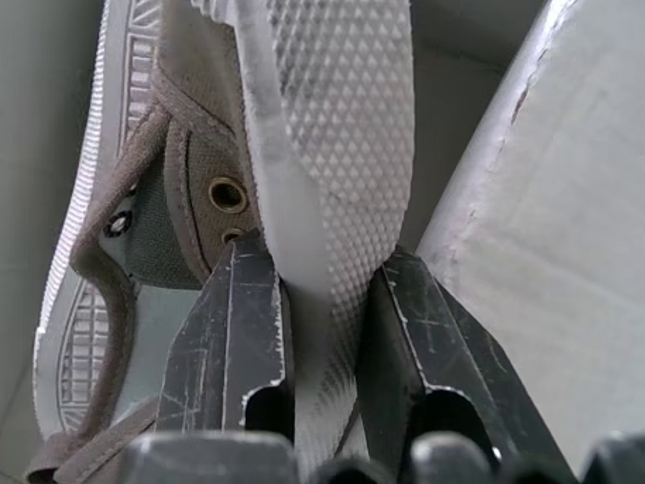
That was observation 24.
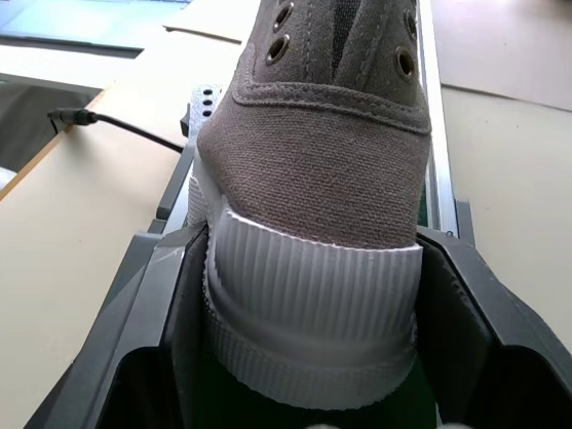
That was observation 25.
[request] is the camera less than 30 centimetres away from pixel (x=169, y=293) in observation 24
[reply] Yep.
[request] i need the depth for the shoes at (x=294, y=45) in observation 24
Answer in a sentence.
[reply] Looking through the camera, the shoes at (x=294, y=45) in observation 24 is about 6.5 centimetres away.
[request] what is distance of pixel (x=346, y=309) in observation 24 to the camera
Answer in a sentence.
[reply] The camera sees pixel (x=346, y=309) in observation 24 at a depth of 7.7 centimetres.
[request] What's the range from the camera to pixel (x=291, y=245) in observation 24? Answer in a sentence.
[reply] Pixel (x=291, y=245) in observation 24 appears at a camera distance of 7.1 centimetres.
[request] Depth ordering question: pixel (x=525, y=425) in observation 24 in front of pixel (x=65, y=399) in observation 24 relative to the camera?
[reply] Yep.
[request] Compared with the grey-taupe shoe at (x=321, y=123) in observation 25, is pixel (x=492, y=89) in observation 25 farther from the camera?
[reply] Yep.
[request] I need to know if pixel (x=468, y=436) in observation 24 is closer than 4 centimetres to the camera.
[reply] Nope.
